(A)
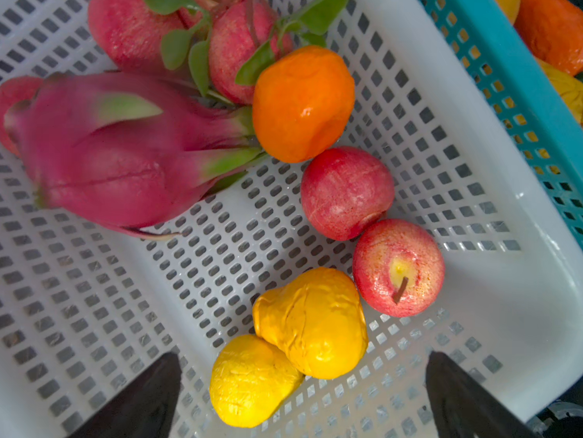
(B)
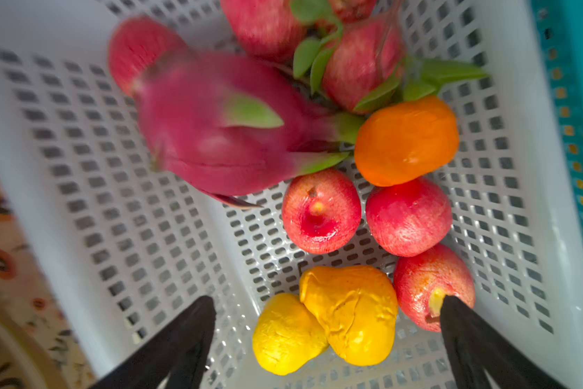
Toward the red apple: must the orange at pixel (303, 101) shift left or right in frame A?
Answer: Right.
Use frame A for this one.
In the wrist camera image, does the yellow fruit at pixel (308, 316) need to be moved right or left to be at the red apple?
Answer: Right.
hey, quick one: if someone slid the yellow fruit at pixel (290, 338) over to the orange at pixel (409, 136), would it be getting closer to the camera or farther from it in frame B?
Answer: Closer.
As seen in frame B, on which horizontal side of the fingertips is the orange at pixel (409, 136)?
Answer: Right.
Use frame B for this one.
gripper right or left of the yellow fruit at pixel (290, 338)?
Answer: Right.
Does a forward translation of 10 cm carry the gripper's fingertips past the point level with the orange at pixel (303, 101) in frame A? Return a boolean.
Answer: True
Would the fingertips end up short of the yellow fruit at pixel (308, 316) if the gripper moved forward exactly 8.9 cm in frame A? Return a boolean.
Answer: False
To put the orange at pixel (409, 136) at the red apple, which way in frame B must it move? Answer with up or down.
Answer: Down.
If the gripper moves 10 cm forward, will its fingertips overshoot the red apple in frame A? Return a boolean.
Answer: True
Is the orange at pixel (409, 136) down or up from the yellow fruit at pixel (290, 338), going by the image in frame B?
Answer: Up.
